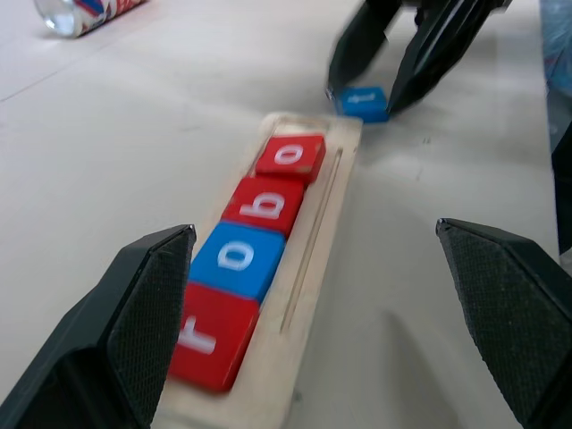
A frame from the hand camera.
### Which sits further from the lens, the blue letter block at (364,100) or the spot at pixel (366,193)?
blue letter block at (364,100)

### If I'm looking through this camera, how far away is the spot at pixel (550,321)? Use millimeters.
60

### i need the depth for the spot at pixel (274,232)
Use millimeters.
148

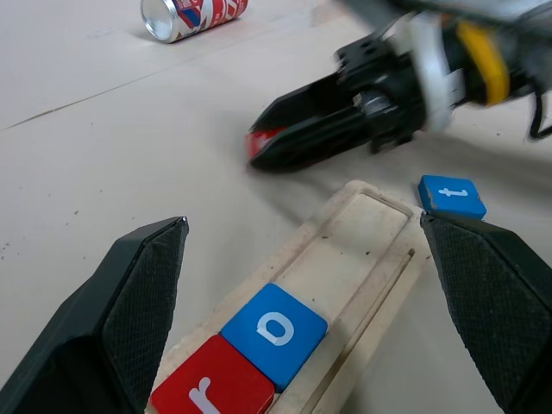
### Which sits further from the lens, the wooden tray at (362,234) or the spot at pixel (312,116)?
spot at pixel (312,116)

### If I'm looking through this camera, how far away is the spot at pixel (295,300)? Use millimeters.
139

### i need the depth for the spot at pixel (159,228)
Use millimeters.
89

